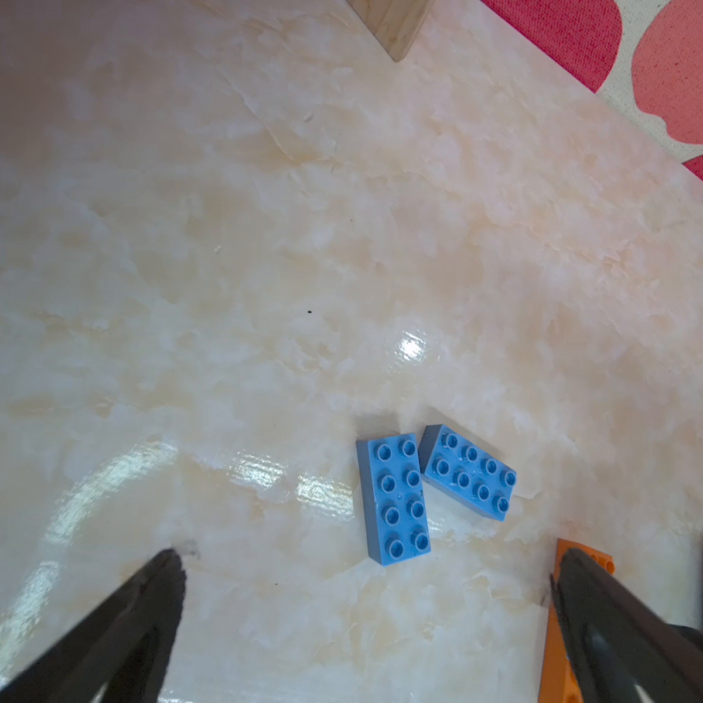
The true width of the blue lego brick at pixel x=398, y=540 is 0.035 metres.
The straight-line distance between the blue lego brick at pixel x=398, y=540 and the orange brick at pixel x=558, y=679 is 0.145 metres.
